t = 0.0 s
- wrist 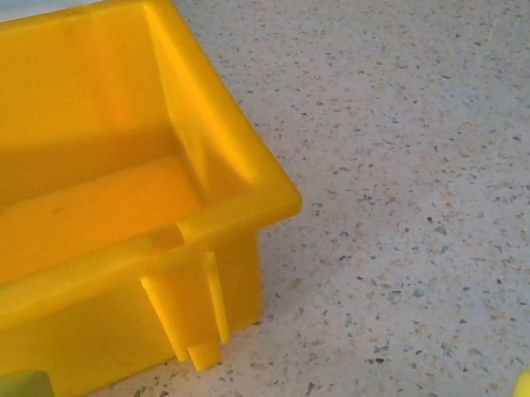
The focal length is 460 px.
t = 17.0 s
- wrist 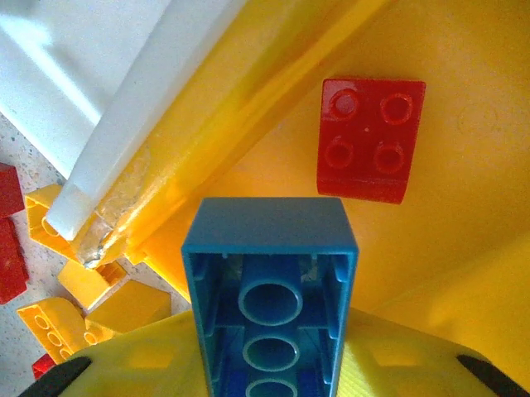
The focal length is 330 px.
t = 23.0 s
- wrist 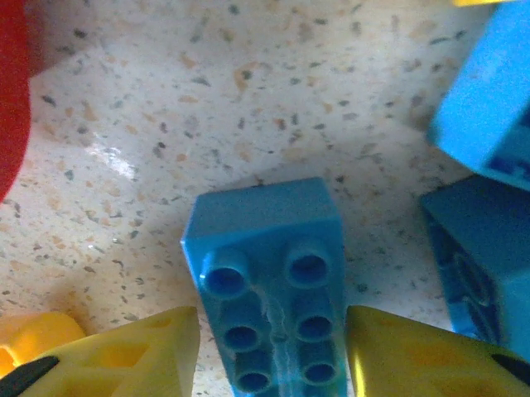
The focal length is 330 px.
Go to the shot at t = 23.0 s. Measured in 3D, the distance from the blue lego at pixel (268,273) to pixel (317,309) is 12 mm.
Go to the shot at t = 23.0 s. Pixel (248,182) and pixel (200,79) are 25 mm apart.
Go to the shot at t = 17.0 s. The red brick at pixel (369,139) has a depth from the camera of 108 mm.
